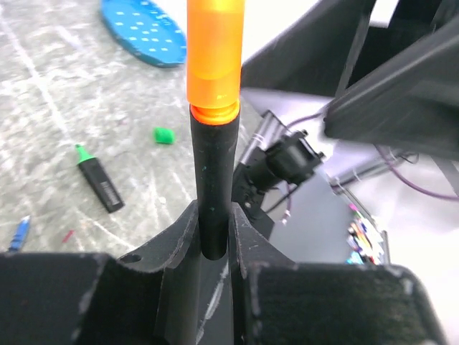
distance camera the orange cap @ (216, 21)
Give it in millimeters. 66 millimeters, roughly.
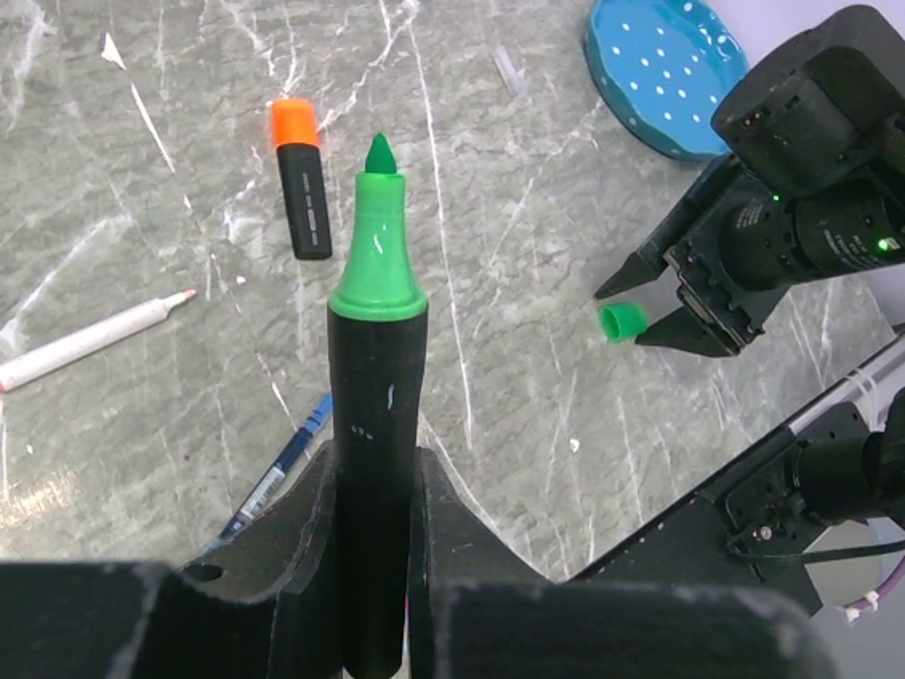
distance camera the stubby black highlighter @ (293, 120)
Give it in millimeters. 394 millimeters, roughly.
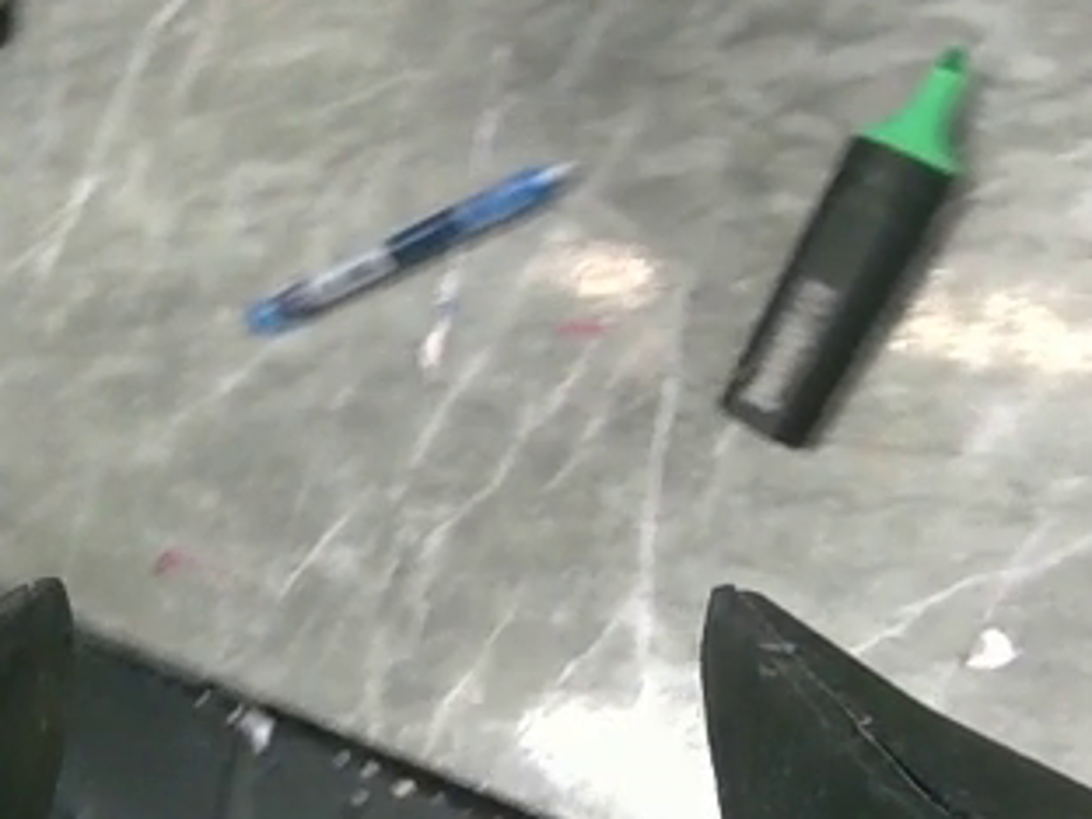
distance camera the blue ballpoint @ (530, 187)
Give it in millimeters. 387 millimeters, roughly.
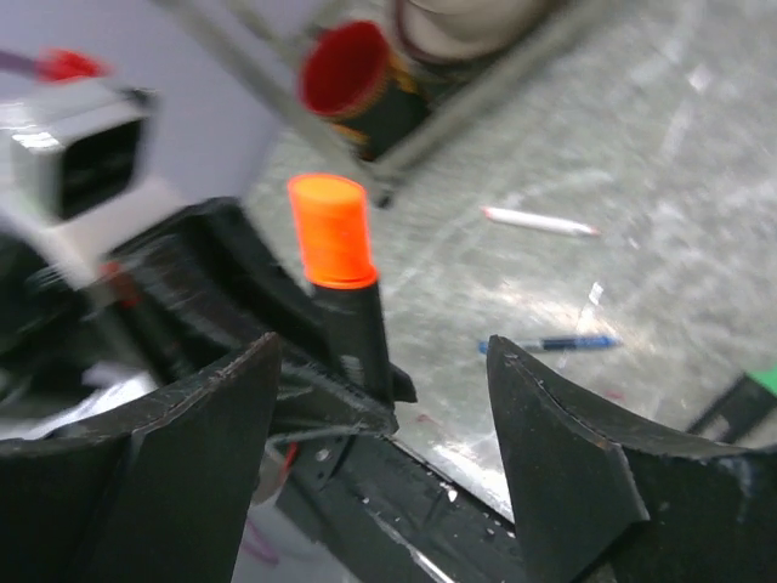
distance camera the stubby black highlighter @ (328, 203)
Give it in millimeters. 148 millimeters, roughly.
